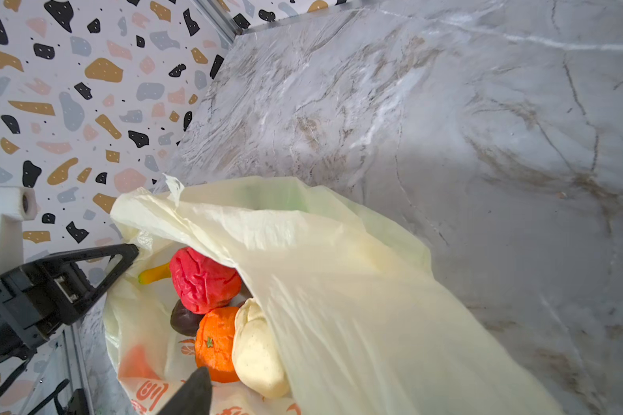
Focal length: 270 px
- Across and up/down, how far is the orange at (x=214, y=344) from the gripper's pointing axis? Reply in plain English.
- Move the gripper 8.5 cm left and 11.1 cm down.
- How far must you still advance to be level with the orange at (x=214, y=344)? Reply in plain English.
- Looks like 11.2 cm.
